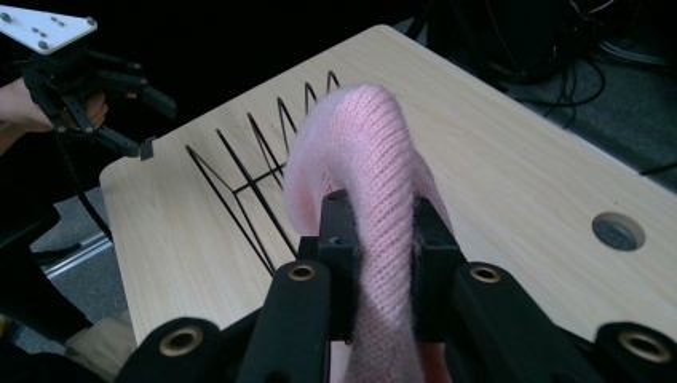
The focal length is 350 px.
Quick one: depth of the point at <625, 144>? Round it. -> Around 122 cm.
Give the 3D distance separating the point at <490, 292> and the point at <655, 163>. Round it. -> The distance is about 152 cm.
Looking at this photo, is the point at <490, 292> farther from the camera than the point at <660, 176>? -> No
